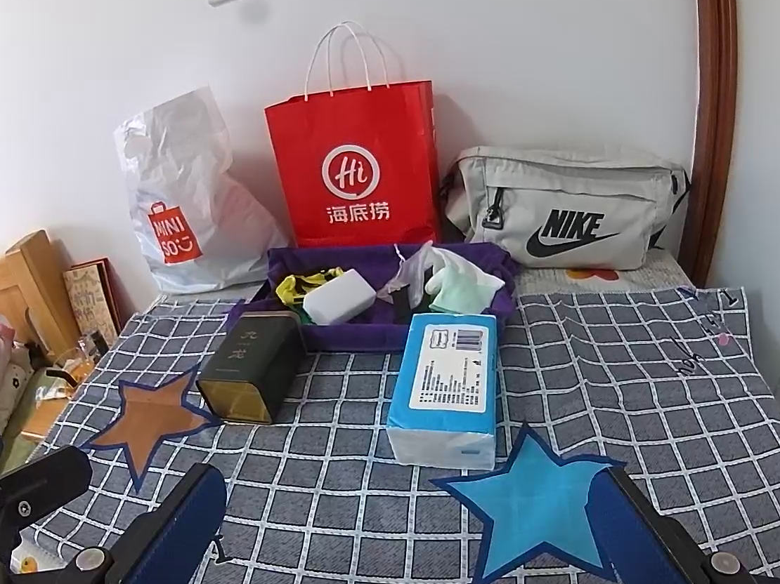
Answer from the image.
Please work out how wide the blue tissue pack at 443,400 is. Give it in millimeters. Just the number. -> 88
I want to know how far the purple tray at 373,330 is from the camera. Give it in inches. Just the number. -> 19.1
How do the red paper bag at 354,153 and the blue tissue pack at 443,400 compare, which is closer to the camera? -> blue tissue pack
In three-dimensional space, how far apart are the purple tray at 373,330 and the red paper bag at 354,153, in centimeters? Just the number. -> 27.1
